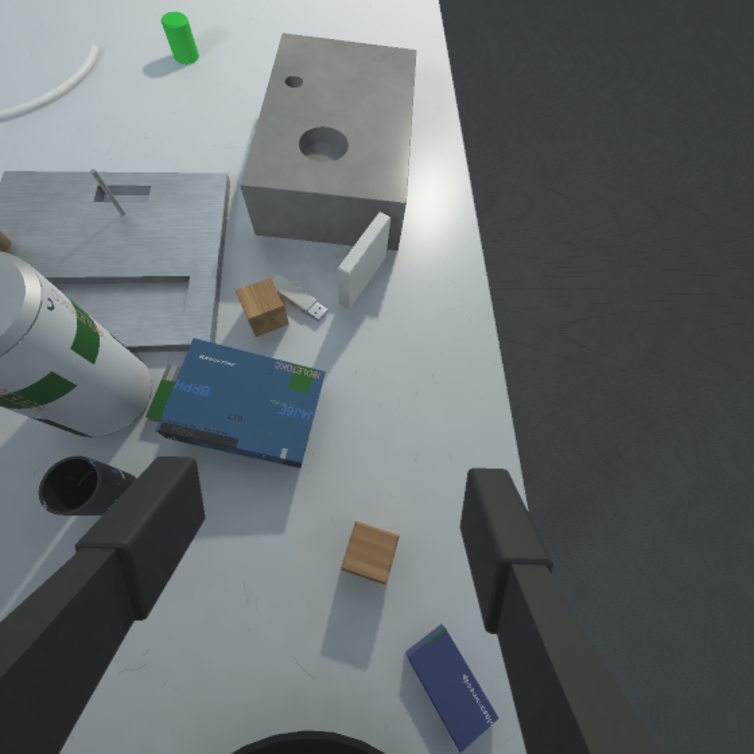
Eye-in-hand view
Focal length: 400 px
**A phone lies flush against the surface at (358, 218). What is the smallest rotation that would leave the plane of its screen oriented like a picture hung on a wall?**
0°

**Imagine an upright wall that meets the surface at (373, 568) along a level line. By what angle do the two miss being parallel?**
90°

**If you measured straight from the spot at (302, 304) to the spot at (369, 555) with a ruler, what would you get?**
0.19m

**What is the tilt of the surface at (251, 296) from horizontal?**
0°

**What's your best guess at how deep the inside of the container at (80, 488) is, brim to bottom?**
0.05m

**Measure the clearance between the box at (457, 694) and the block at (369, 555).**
0.04m

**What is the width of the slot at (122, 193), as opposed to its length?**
0.02m

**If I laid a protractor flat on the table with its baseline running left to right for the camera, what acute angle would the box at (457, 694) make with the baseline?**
58°

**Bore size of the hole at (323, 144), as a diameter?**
0.04m

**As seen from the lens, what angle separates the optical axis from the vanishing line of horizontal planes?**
68°

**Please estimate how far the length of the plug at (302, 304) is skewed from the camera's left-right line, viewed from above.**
36°

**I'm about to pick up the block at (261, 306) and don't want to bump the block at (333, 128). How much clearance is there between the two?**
0.06m

